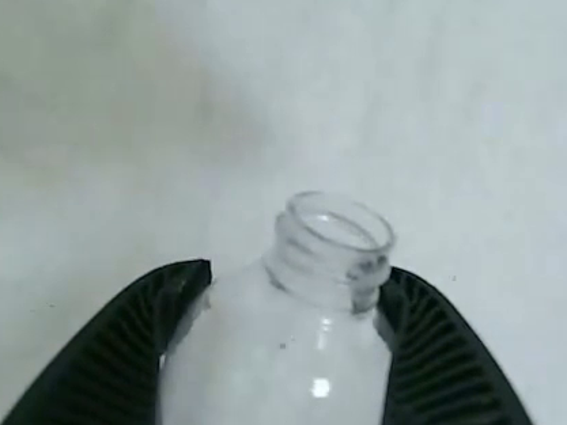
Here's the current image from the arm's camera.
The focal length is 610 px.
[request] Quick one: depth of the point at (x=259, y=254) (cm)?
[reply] around 16.9 cm
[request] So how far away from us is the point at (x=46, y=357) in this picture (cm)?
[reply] around 17.0 cm
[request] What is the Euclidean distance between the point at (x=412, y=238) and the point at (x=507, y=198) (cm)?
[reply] around 2.9 cm
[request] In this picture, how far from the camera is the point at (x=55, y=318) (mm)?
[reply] around 167 mm
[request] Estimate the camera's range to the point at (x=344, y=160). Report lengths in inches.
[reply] around 6.5 in
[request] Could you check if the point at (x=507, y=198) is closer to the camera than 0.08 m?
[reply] nope
